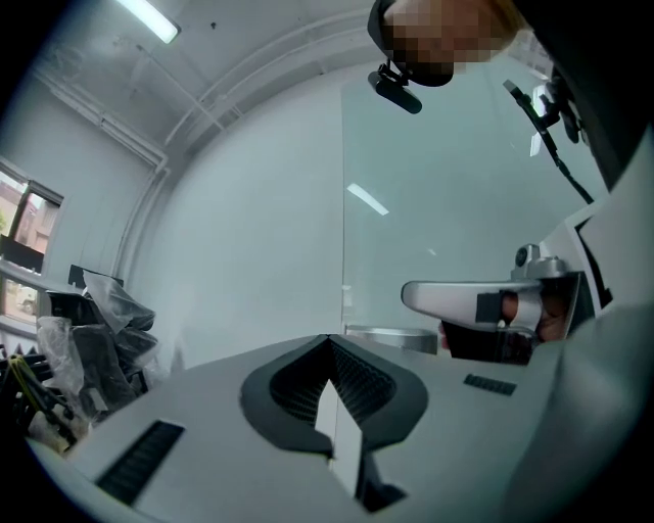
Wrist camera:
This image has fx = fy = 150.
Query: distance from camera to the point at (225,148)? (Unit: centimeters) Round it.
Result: 122 centimeters.
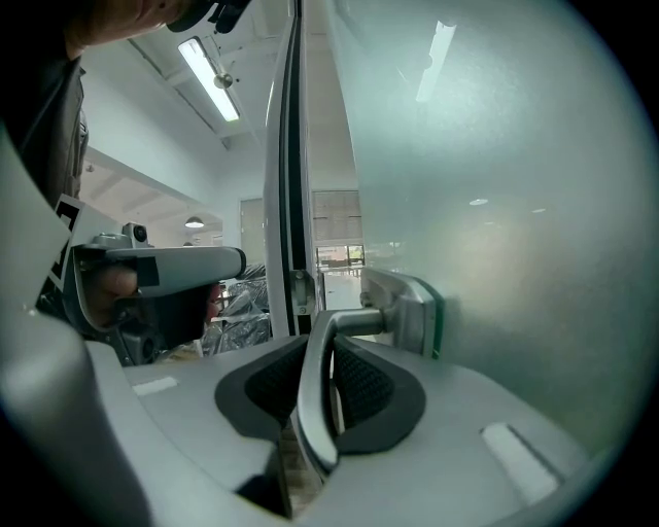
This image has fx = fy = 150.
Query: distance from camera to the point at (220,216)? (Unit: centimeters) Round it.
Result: 279 centimeters.
